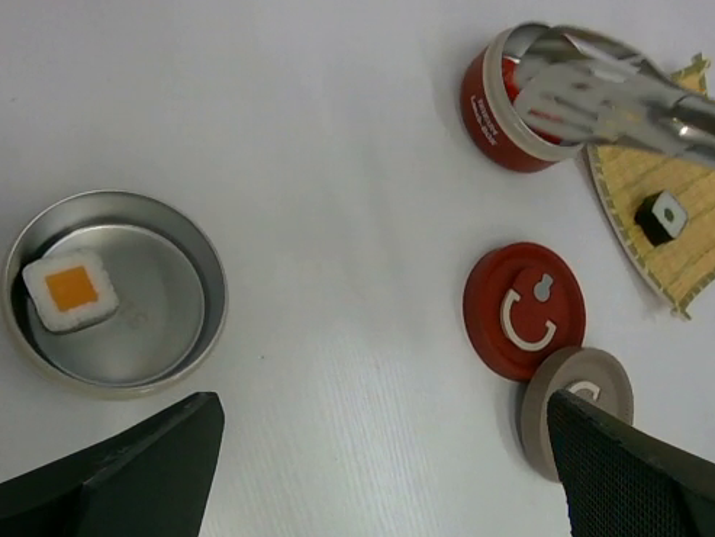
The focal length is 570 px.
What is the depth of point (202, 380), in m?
0.36
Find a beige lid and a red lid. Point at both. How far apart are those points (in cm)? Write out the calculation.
Beige lid: at (606, 379), depth: about 48.2 cm
Red lid: at (525, 311), depth: about 46.6 cm
Difference across the image: about 9.4 cm
Depth difference = 48.2 - 46.6 = 1.6 cm
Straight-line distance = sqrt(difference across the image^2 + depth difference^2) = sqrt(9.4^2 + 1.6^2) = 9.5 cm
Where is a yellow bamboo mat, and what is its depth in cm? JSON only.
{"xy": [709, 224], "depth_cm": 60.7}
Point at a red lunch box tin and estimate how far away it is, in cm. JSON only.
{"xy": [485, 118], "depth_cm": 45.5}
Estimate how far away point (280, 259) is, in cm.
39.6
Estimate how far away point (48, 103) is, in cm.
34.3
